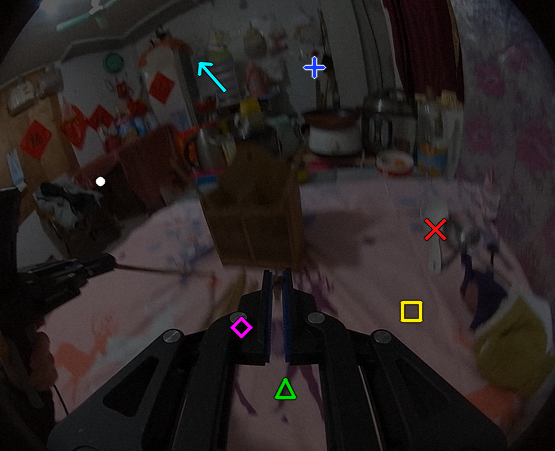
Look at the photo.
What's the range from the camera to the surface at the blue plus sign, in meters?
1.784 m
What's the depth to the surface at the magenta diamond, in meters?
0.074 m
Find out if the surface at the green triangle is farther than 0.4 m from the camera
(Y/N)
N
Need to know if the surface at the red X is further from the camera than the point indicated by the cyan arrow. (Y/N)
N
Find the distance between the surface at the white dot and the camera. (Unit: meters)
1.385 m
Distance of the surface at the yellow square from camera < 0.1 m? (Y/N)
N
